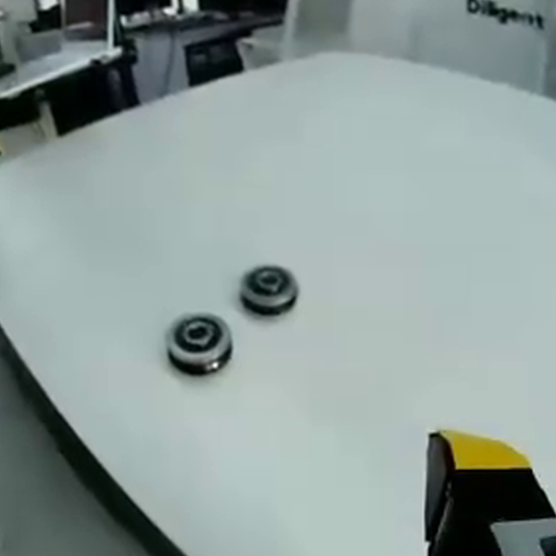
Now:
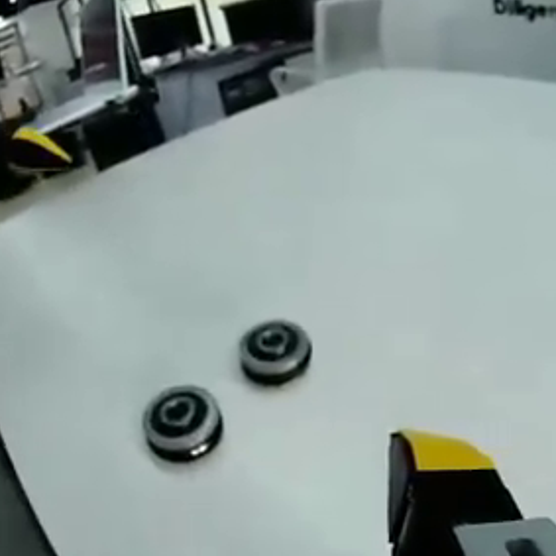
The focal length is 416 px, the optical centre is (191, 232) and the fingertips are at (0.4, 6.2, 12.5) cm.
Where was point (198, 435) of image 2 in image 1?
[214, 353]
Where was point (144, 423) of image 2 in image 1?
[166, 342]
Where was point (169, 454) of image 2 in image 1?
[189, 368]
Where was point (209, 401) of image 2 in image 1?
[222, 326]
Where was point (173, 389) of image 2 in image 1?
[192, 315]
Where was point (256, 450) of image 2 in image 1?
[260, 367]
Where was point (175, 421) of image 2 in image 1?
[196, 340]
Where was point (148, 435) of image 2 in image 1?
[170, 351]
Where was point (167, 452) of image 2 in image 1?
[188, 366]
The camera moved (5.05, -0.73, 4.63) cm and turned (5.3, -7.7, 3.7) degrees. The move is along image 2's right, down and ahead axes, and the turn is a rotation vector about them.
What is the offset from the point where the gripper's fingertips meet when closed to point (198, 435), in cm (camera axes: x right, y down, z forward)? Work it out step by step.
Same point in image 1: (214, 353)
Lens distortion: large, but it mostly cancels out here
With the camera's turn undone = (214, 353) rotated by (-5.3, 7.7, -3.7) degrees = (282, 395)
Disparity in x = 282 - 198 = 84 px
Pixels from centre = 282 - 191 = 91 px
Depth = (focal length · move right - pixels from centre · move ahead) / disparity = (416 · 5.05 - 91 · 4.63) / 84 = (2100.8 - 421.33) / 84 = 1679.47 / 84 = 20.0 cm
Right of the camera ≈ 0.4 cm
Down from the camera ≈ 10.7 cm
Offset = (right, down, depth) - fingertips = (0.4, 10.7, 20.0) - (0.4, 6.2, 12.5) = (0.0, 4.5, 7.5) cm
Would closing now pinch that exact spot? no
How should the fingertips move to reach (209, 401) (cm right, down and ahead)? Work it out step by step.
Same point in image 1: (222, 326)
Lens distortion: small
With the camera's turn undone = (222, 326) rotated by (-5.3, 7.7, -3.7) degrees = (288, 366)
Disparity in x = 288 - 209 = 79 px
Pixels from centre = 288 - 191 = 97 px
Depth = (focal length · move right - pixels from centre · move ahead) / disparity = (416 · 5.05 - 97 · 4.63) / 79 = (2100.8 - 449.11) / 79 = 1651.69 / 79 = 20.9 cm
Right of the camera ≈ 0.9 cm
Down from the camera ≈ 9.1 cm
Offset = (right, down, depth) - fingertips = (0.9, 9.1, 20.9) - (0.4, 6.2, 12.5) = (0.5, 2.9, 8.4) cm
Would closing now pinch that exact spot? no
